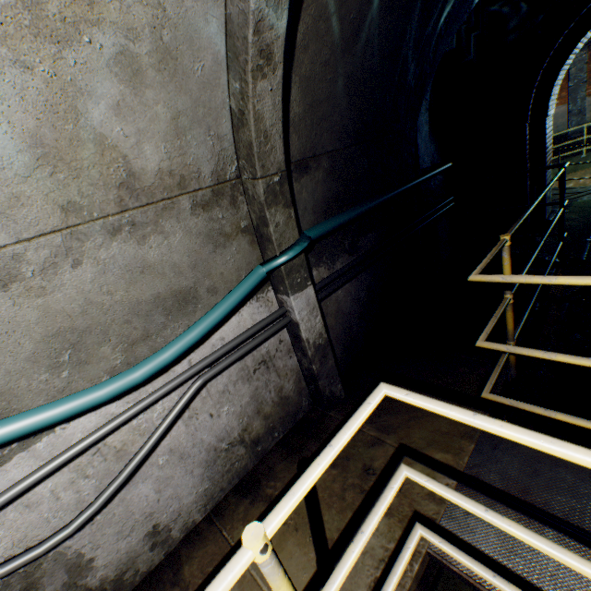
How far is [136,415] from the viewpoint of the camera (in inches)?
72.0

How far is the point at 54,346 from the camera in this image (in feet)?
5.19

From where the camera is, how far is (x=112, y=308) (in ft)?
5.72

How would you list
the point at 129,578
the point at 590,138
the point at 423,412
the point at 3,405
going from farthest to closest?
the point at 590,138
the point at 423,412
the point at 129,578
the point at 3,405

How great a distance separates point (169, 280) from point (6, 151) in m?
0.95

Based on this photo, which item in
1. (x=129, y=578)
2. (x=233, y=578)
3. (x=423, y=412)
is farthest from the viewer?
(x=423, y=412)

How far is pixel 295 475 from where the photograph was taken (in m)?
2.38

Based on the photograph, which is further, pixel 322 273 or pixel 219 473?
pixel 322 273

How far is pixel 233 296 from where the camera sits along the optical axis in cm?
213

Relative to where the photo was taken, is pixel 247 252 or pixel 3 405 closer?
pixel 3 405

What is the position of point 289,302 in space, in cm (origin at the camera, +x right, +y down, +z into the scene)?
(-5, 6, 246)

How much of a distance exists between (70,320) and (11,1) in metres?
1.34

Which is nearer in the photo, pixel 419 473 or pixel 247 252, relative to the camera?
pixel 419 473

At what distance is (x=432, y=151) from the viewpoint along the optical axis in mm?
5117

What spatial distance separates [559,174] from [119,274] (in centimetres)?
469

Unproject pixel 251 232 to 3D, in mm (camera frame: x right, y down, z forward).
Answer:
(-346, -498, 2328)

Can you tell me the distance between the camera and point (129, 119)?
1540mm

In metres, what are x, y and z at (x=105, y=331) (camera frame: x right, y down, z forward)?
(-1.12, 0.21, 1.74)

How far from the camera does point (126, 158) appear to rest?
5.27 ft

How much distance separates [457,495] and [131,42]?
250 centimetres

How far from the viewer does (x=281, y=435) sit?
9.09 ft

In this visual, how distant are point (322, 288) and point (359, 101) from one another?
1810mm

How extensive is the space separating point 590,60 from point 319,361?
2180 cm
